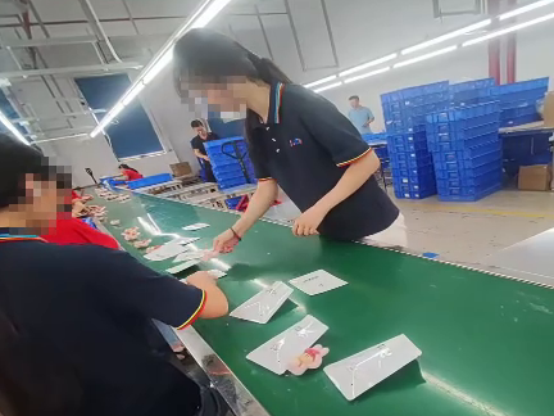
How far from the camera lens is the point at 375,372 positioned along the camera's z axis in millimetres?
527

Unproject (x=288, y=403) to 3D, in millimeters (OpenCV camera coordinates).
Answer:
(13, 374, 520)

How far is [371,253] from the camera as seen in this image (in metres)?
1.241

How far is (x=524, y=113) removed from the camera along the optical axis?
12.736ft

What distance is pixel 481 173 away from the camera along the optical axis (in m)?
3.809

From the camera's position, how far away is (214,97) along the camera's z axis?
1197 millimetres

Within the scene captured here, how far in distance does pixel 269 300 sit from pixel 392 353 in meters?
0.380

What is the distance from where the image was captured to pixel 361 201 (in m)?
1.220

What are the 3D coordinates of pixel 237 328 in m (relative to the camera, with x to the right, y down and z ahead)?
(-0.086, 0.332, 0.810)

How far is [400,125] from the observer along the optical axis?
12.989ft

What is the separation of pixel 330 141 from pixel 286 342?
0.717 meters

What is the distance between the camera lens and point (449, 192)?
392.4 cm

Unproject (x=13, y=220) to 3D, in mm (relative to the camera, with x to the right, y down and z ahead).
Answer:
(-438, 34, 737)

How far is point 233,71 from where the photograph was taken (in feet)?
3.854

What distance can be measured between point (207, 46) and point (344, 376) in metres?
1.103
